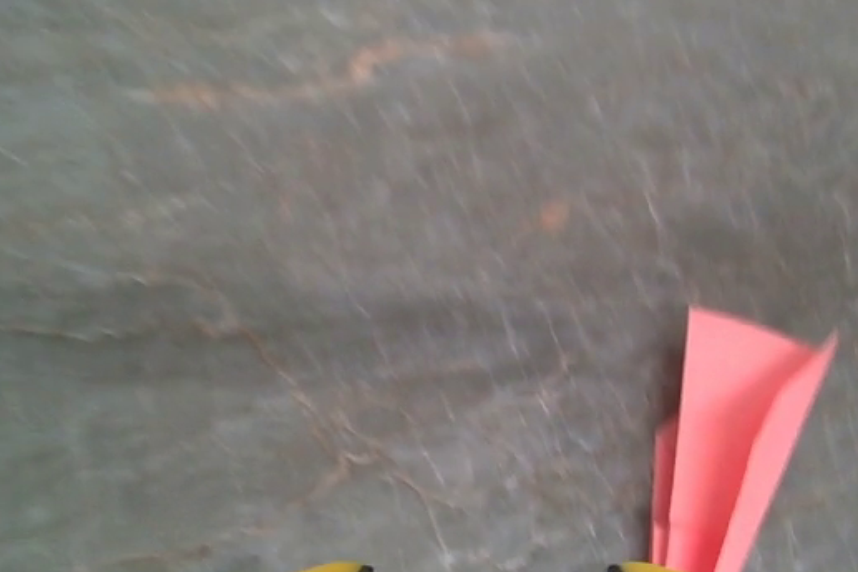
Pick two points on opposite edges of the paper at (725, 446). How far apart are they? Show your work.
True span: about 6.3 cm
Edges: (660, 429), (786, 462)
Span in the image = sqrt((786 - 660)^2 + (462 - 429)^2) = 130 px
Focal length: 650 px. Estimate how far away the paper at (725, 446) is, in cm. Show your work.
Distance from the camera = focal length * true span / span in the image = 650 * 6.3 / 130 = 31.5 cm
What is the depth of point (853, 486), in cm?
33.0
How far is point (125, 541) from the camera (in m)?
0.209
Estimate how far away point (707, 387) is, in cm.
30.7
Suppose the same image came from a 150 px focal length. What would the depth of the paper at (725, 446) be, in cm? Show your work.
Distance from the camera = focal length * true span / span in the image = 150 * 6.3 / 130 = 7.3 cm
